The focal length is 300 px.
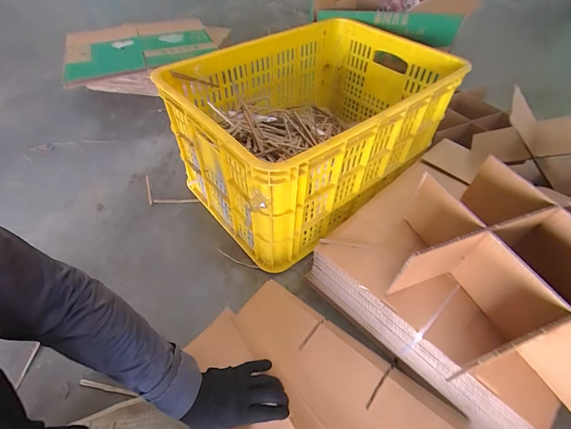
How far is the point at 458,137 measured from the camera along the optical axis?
843 millimetres

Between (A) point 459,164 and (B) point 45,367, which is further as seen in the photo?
(A) point 459,164

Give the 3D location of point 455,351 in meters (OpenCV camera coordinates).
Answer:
(0.250, 0.201, 0.441)

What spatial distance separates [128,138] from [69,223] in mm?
357

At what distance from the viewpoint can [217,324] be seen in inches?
21.63

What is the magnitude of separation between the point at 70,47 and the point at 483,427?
1482 mm

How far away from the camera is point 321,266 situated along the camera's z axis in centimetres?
57.9

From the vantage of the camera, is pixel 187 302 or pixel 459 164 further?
pixel 459 164

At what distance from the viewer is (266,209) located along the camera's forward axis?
505 millimetres

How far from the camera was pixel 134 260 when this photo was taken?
659 mm

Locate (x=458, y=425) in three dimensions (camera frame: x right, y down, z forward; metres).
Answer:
(0.260, 0.317, 0.451)

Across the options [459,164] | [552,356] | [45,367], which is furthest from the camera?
[459,164]

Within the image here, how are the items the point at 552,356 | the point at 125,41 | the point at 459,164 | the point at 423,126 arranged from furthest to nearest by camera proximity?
the point at 125,41 > the point at 459,164 > the point at 423,126 > the point at 552,356

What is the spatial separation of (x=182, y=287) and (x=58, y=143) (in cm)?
68.2

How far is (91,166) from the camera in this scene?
2.886 ft

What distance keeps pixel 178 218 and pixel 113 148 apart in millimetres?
388

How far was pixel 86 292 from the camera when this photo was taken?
334mm

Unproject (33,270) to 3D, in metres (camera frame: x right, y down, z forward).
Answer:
(-0.237, 0.053, 0.280)

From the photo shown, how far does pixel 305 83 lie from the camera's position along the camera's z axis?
0.919m

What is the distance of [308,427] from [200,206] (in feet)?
1.779

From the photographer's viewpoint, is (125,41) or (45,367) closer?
(45,367)

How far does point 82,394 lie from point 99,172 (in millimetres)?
589

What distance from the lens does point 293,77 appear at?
34.37 inches
